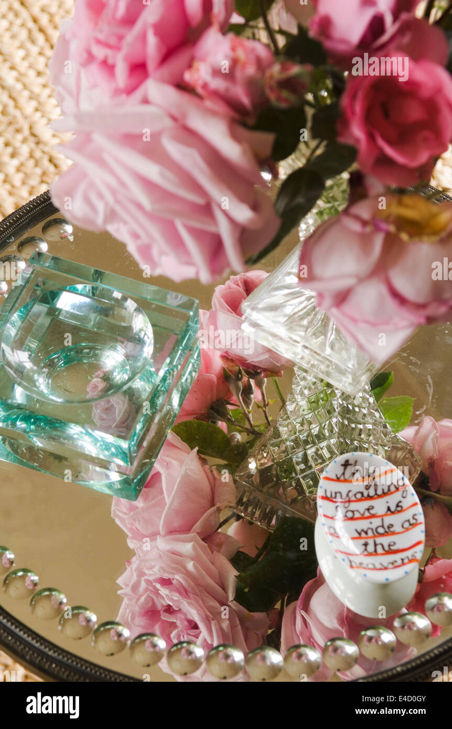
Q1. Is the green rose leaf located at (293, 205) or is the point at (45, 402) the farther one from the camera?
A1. the point at (45, 402)

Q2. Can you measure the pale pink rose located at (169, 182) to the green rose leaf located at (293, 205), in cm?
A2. 6.3 cm

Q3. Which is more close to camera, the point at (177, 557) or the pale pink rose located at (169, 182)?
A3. the pale pink rose located at (169, 182)

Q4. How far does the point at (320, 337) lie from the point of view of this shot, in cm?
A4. 54.4 cm

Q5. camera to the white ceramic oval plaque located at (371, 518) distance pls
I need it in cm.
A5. 48.0 cm

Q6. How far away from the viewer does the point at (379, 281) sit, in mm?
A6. 379 mm

